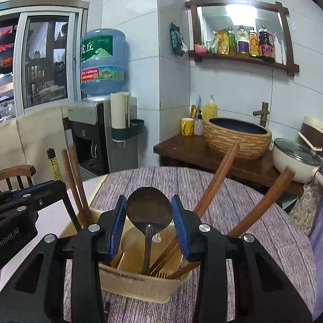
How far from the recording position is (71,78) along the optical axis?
0.74 meters

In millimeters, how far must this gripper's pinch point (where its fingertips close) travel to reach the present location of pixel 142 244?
93

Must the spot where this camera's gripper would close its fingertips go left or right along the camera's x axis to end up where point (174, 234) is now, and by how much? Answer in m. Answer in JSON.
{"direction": "right", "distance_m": 0.026}

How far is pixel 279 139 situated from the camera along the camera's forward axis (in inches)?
23.29

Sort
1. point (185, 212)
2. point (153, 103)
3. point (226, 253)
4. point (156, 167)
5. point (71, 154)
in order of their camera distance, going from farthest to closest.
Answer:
point (153, 103)
point (156, 167)
point (71, 154)
point (185, 212)
point (226, 253)

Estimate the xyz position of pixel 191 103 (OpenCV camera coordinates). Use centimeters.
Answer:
(22.5, -42.2, 104.6)

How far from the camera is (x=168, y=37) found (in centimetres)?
64.5

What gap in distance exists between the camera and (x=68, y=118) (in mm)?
800

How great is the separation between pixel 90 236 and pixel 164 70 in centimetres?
83.2

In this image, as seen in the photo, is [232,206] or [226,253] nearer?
[226,253]

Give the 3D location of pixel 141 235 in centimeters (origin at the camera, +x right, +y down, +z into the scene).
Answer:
(-2.4, 9.3, 17.5)

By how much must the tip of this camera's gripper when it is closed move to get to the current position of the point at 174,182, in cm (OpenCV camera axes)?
(5.2, 3.4, 36.9)

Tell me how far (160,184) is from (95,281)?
448mm

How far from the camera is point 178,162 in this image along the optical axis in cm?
78.7

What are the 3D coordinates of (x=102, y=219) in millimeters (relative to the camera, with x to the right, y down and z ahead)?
(-37, 38, 88)

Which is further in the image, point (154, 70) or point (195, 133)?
point (195, 133)

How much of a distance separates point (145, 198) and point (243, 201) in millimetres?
409

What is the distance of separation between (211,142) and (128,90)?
0.56 meters

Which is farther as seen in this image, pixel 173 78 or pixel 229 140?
pixel 173 78

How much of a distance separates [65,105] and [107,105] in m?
0.35

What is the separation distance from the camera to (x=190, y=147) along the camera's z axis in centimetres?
78.1

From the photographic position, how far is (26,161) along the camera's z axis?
61.3 cm

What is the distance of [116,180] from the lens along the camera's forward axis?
19.57 inches

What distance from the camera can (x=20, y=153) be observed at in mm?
574

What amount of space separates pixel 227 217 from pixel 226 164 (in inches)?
11.11

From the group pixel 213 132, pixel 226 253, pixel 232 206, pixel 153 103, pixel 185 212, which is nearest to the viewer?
pixel 226 253

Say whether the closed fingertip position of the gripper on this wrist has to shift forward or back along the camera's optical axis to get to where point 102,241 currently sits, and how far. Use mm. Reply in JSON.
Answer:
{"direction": "back", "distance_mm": 60}
